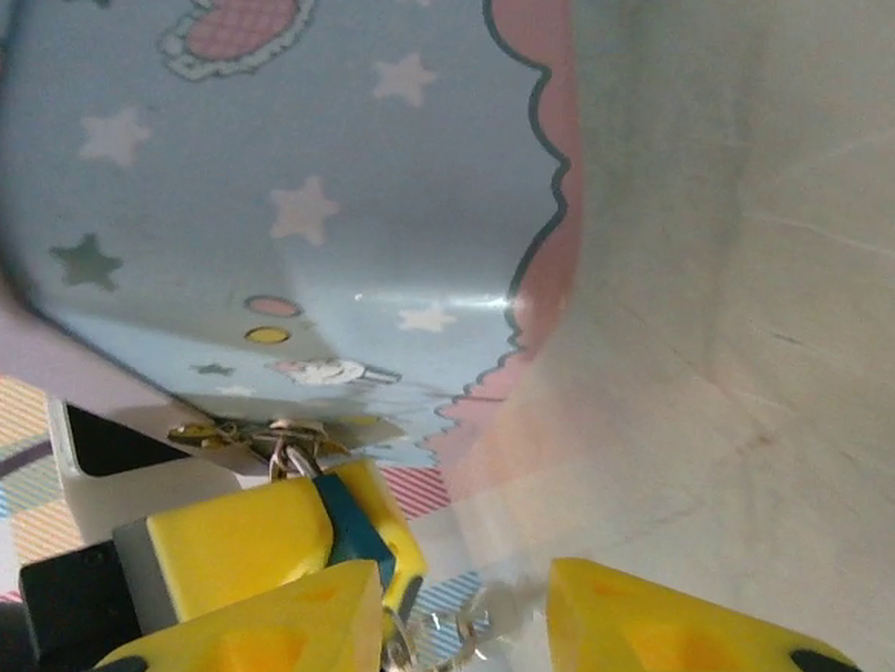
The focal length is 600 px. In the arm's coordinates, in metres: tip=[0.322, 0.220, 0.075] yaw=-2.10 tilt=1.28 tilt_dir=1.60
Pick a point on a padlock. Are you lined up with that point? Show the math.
Padlock: pixel (245, 551)
Going straight down, the gripper lands at: (807, 459)
Gap right in the image ≈ -0.026 m
Gap up in the image ≈ -0.021 m
Image right, in the arm's axes = (cos(yaw), sin(yaw)) = (cos(-2.10), sin(-2.10)) = (-0.505, -0.863)
Image up, in the arm's axes = (-sin(yaw), cos(yaw)) = (0.863, -0.505)
Move = gap right × image right + gap up × image up = -0.026 × (-0.505, -0.863) + (-0.021) × (0.863, -0.505) = (-0.005, 0.033) m
Goal = tip + move = (0.322, 0.220) + (-0.005, 0.033) = (0.317, 0.253) m
Distance to move = √((-0.005)² + 0.033²) = 0.033 m
Lined up (within 0.02 m)? 0.033 ≥ 0.02, so no
